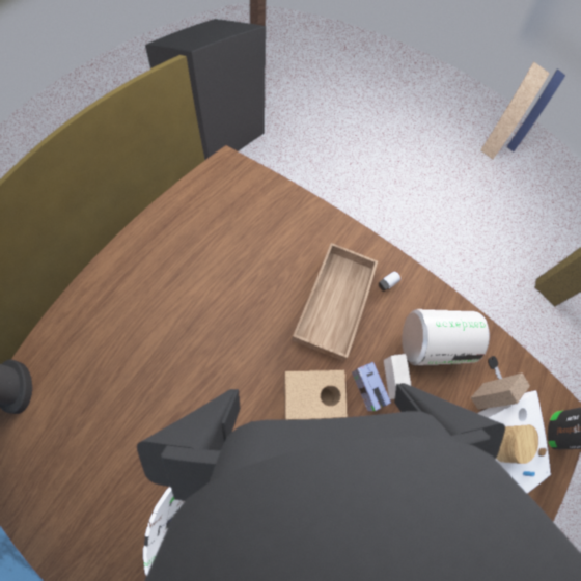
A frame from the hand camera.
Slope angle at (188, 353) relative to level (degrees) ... 0
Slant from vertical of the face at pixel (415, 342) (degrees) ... 0
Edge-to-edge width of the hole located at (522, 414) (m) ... 0.022
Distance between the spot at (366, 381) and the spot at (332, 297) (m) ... 0.131
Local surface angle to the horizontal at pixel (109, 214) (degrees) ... 90
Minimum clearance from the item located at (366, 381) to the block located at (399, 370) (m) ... 0.012
